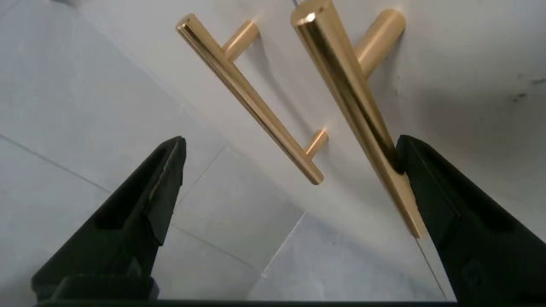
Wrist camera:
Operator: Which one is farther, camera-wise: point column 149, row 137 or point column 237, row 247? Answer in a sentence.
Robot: Comparing how far point column 149, row 137 and point column 237, row 247 are from the camera, the farther is point column 237, row 247.
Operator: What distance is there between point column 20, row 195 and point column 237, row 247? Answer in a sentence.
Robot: Measured in 3D, the distance from point column 20, row 195 to point column 237, row 247 is 435 mm.
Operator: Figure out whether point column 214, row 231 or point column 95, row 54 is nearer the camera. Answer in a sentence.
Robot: For point column 95, row 54 versus point column 214, row 231, closer to the camera is point column 95, row 54.
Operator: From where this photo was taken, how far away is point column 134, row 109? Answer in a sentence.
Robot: Point column 134, row 109 has a depth from the camera of 457 mm.
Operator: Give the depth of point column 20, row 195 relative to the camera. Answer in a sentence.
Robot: Seen from the camera, point column 20, row 195 lies at a depth of 412 mm.
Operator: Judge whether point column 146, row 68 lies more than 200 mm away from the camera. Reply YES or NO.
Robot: YES
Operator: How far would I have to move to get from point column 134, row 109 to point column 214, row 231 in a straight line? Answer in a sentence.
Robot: The Euclidean distance from point column 134, row 109 to point column 214, row 231 measures 320 mm.
